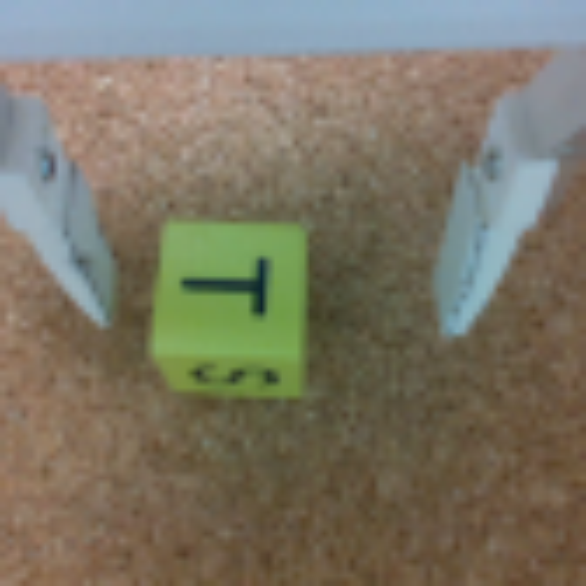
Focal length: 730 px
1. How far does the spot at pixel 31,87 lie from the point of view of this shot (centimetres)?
Approx. 23.8 cm
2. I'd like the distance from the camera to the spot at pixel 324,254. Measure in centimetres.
Approx. 21.4 cm
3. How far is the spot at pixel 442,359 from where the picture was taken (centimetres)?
Approx. 20.2 cm
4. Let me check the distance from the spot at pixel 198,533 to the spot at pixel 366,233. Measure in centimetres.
Approx. 9.5 cm
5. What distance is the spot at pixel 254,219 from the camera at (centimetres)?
Approx. 21.8 cm
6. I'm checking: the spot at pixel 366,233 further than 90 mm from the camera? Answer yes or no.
Yes
